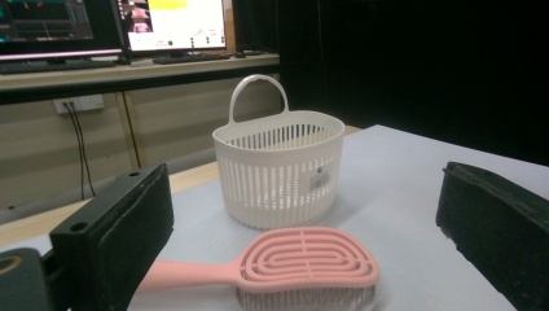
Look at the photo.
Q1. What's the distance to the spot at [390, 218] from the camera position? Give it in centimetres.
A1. 33.4 centimetres

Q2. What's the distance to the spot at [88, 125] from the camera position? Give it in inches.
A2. 48.2 inches

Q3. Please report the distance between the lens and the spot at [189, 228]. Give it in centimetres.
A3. 32.0 centimetres

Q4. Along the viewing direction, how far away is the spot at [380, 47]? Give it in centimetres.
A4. 135.0 centimetres

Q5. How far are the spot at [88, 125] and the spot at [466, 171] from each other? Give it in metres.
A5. 1.444 metres

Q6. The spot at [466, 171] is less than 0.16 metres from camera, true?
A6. Yes

